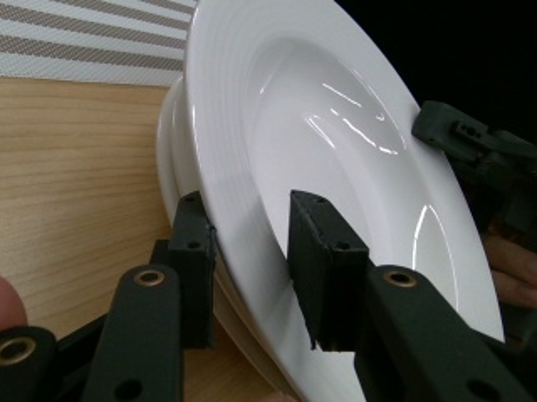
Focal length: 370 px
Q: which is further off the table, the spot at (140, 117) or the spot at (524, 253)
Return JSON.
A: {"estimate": "spot at (524, 253)"}
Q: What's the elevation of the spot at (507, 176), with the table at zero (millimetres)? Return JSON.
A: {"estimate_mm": 102}
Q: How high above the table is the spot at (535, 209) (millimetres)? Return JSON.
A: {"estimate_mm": 103}
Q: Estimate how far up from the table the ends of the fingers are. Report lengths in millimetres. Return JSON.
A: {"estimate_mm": 59}
